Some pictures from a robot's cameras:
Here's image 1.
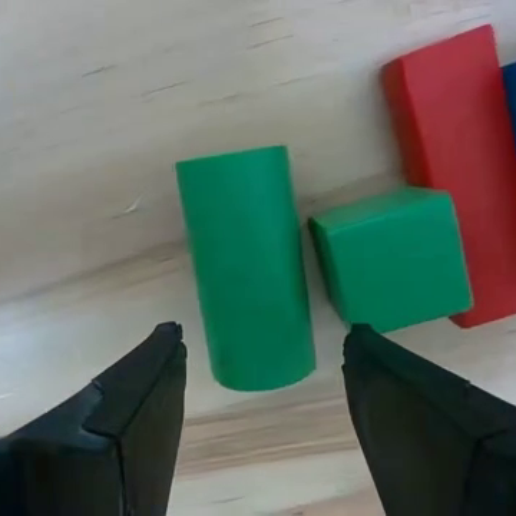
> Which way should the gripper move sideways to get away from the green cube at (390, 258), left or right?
Left
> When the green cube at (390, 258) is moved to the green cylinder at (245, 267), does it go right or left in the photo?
Left
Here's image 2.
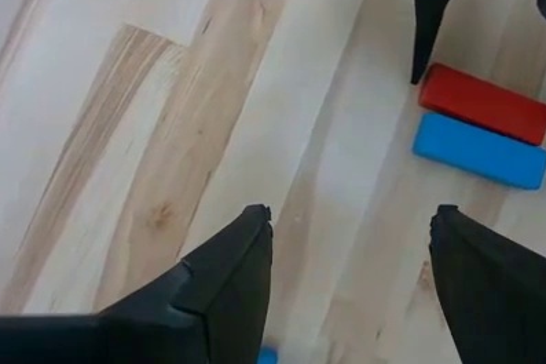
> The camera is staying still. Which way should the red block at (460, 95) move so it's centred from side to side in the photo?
Left
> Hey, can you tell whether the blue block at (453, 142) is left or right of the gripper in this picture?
Right
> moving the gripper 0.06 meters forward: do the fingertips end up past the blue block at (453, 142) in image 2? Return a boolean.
False
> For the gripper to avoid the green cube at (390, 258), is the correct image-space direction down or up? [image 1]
Down
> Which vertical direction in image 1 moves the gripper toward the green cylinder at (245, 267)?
Up
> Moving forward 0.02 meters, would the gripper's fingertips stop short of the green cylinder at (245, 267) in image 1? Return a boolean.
False
